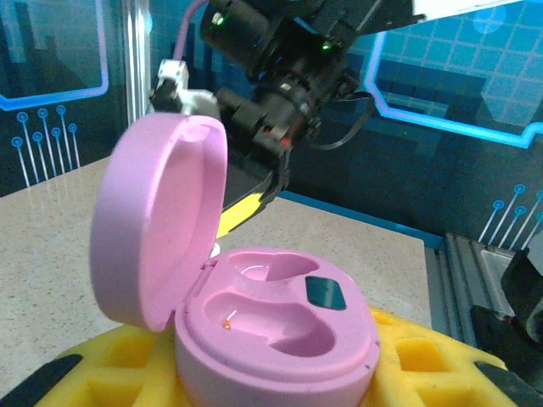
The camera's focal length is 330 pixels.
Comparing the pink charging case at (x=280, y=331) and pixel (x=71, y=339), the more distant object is pixel (x=71, y=339).
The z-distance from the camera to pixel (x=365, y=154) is 65.4 cm.
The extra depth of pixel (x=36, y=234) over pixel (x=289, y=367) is 42.8 cm.
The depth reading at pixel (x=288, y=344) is 7.0 cm.
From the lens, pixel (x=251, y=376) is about 5.6 cm away.
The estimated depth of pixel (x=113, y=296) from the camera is 6.0 cm.
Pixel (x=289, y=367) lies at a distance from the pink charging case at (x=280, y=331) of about 1.6 cm.
